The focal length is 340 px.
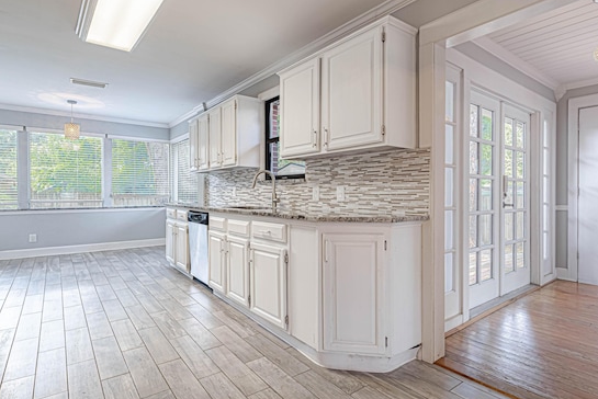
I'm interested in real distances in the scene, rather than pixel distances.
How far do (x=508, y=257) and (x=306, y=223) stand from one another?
8.37 feet

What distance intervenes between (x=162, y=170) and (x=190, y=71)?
11.4ft

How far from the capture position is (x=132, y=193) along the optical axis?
6327 millimetres

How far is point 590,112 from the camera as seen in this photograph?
4.07 meters

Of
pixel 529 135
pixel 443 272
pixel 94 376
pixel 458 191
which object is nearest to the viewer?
pixel 94 376

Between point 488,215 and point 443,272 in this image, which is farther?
point 488,215

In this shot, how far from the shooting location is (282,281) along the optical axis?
2.37 m

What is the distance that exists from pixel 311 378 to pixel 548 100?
415 cm

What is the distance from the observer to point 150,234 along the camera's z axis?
6497 millimetres

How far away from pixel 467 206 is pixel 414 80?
1.19 metres

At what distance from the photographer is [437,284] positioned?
2.22 m

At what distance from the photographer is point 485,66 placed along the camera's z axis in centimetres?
308

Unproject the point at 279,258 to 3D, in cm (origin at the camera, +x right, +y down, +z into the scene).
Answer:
(-15, 42, 240)

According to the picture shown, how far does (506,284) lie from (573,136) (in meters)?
2.09

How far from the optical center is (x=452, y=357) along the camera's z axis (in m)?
2.25

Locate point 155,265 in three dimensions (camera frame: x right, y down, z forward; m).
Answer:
(-2.09, 0.96, 4.76)

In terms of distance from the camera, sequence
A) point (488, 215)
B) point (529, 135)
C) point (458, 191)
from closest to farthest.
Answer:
point (458, 191)
point (488, 215)
point (529, 135)

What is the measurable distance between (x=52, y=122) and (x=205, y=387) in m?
5.70

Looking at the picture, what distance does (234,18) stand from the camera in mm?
2622

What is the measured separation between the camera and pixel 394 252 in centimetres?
206

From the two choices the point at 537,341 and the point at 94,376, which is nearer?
the point at 94,376

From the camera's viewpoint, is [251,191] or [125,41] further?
[251,191]

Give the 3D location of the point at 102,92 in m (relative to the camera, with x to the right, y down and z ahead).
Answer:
(-2.75, -1.49, 4.53)
